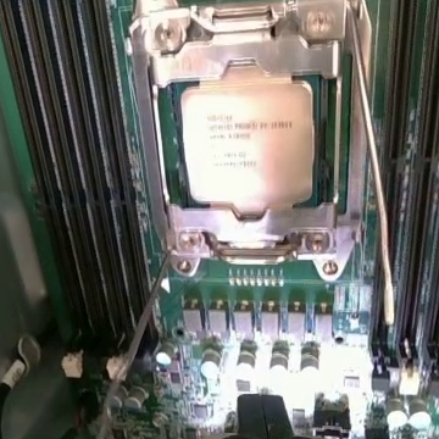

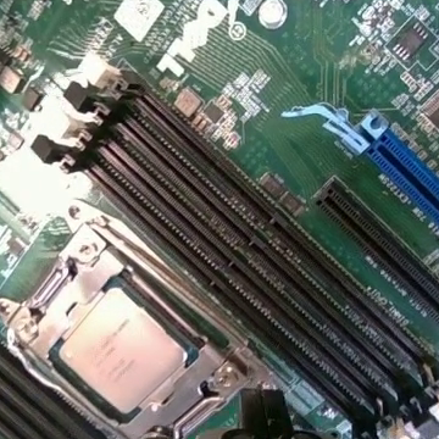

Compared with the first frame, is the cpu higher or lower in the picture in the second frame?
lower

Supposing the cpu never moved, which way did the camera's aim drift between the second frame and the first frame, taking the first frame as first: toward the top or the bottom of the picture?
the top

